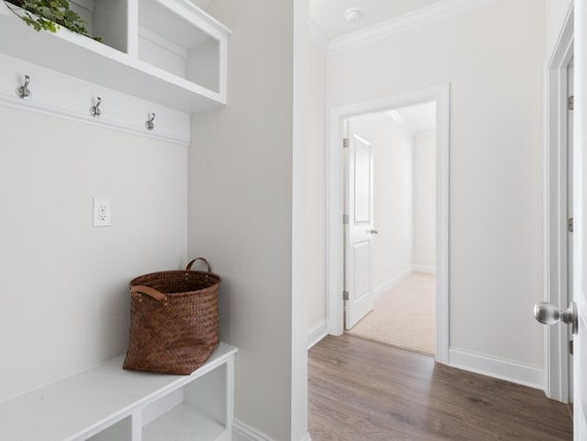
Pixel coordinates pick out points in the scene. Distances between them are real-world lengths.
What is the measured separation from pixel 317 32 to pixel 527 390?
115 inches

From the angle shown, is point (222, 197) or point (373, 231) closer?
point (222, 197)

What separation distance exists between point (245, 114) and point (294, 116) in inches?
10.3

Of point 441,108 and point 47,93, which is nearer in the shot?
point 47,93

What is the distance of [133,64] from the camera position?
1.08 m

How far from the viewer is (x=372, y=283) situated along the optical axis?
352 centimetres

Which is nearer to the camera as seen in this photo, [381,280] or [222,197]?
[222,197]

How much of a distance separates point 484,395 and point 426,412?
46cm

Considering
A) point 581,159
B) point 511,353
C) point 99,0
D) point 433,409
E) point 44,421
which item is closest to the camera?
point 581,159

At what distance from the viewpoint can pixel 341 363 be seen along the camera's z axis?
2291mm

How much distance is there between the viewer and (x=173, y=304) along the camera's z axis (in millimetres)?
1169

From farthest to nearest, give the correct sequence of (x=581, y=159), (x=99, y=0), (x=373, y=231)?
(x=373, y=231) > (x=99, y=0) > (x=581, y=159)

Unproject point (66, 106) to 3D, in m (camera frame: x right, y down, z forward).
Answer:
(-0.86, -0.43, 1.14)

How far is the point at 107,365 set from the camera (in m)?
1.27

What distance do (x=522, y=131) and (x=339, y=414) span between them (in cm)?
205

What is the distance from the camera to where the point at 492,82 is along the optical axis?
214cm

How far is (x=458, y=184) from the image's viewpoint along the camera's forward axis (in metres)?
2.25

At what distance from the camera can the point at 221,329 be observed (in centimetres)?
149

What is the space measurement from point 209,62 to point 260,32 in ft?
1.01

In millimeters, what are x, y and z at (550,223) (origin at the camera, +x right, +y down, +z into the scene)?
(1459, 18, 1838)

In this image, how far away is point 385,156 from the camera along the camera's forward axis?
14.2 feet

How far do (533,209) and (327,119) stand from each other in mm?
1643

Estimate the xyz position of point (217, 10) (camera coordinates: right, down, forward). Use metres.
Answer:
(-0.38, -1.03, 1.52)
